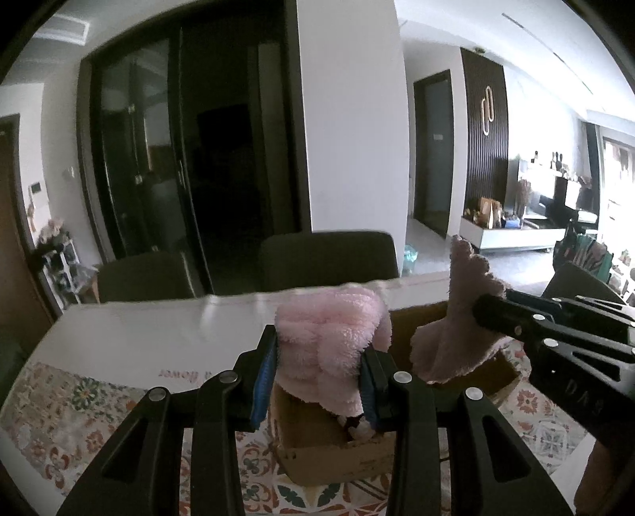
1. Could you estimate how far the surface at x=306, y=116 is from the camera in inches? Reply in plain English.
Approximately 43.0 inches.
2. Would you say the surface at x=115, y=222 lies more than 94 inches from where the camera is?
no
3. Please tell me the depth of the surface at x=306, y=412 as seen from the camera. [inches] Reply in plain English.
About 11.8 inches.
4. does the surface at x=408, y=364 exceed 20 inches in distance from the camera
no
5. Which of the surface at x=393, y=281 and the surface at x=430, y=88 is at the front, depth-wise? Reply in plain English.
The surface at x=393, y=281, by the look of it.
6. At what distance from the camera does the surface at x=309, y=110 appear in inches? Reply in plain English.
About 42.3 inches from the camera.
